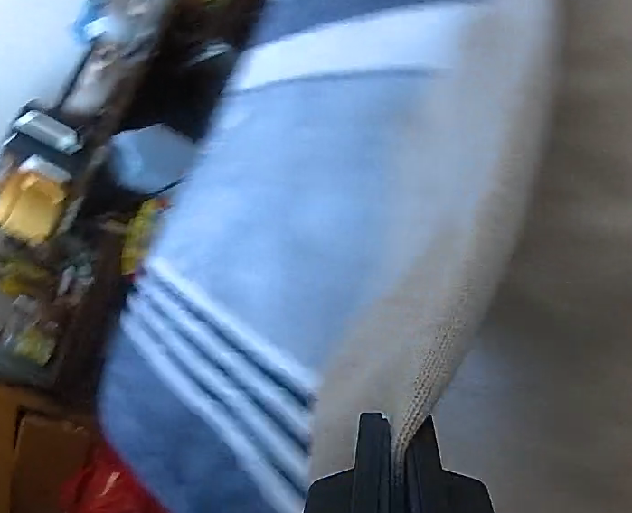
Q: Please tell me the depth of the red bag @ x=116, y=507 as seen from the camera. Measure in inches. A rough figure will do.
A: 43 inches
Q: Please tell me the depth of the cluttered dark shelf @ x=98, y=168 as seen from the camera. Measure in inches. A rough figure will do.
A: 54 inches
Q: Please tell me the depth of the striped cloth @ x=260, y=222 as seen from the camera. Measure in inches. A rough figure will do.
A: 20 inches
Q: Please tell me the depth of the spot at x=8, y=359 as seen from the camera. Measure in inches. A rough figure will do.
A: 57 inches
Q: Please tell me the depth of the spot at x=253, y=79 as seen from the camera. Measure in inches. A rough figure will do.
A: 27 inches
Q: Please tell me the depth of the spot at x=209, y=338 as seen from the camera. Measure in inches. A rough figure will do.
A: 19 inches
